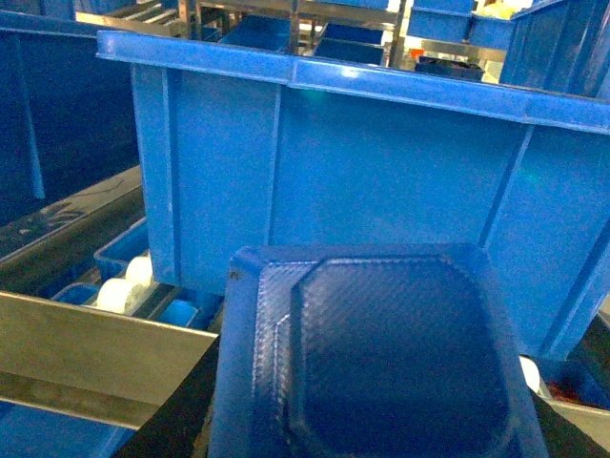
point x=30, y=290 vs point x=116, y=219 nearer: point x=30, y=290
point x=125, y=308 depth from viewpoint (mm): 288
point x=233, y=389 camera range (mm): 62
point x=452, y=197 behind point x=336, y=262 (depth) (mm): 159
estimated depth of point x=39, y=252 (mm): 292
